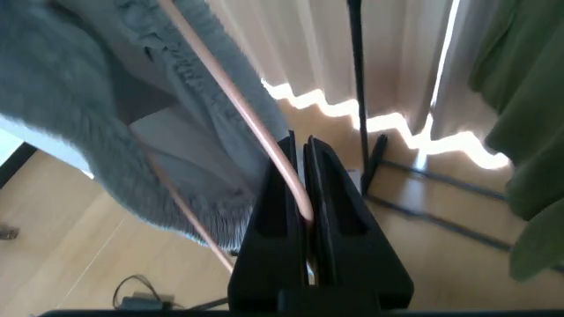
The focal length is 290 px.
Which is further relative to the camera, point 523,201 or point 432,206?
point 432,206

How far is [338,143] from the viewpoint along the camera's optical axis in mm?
1264

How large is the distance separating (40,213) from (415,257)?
199.5 centimetres

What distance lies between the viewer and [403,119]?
113.4 cm

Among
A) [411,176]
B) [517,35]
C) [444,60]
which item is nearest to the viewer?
[517,35]

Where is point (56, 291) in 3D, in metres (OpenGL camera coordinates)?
(-1.088, -0.639, -1.369)

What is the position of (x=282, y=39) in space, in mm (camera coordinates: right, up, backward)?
(3, 436, -1034)

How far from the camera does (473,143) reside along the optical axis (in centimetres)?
102.4

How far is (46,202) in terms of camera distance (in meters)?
1.694

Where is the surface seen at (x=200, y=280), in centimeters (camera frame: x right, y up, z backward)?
(-31.9, -47.6, -112.6)

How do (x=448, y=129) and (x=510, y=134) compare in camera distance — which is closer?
(x=510, y=134)

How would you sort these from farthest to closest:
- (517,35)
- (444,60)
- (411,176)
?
(411,176) > (444,60) > (517,35)

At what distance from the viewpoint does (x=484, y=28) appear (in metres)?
0.666

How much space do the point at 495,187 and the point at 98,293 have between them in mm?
1645

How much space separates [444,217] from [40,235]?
6.616 feet

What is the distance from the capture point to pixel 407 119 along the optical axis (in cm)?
109.6

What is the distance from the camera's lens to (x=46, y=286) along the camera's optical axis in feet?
4.627

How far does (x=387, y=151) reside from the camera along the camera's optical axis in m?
1.139

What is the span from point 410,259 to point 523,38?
699 millimetres

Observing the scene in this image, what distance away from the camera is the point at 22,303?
4.658 ft

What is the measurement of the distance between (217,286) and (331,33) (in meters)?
0.991

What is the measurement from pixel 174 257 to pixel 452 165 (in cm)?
115.3
